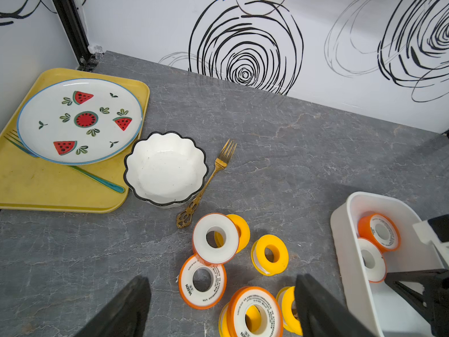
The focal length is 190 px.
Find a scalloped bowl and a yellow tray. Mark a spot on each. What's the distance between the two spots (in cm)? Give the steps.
Scalloped bowl: at (167, 167), depth ≈ 36.9 cm
Yellow tray: at (16, 181), depth ≈ 31.0 cm
Difference across the image ≈ 22.9 cm
Depth difference = 36.9 - 31.0 = 5.9 cm
Straight-line distance = sqrt(difference across the image^2 + depth difference^2) = sqrt(22.9^2 + 5.9^2) = 23.6 cm
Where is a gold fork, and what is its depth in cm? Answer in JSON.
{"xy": [184, 216], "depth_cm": 33.9}
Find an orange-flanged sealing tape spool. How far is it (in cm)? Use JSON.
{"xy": [377, 228], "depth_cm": 38.5}
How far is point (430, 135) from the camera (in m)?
0.636
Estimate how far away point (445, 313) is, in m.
0.248
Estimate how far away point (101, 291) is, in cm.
26.9
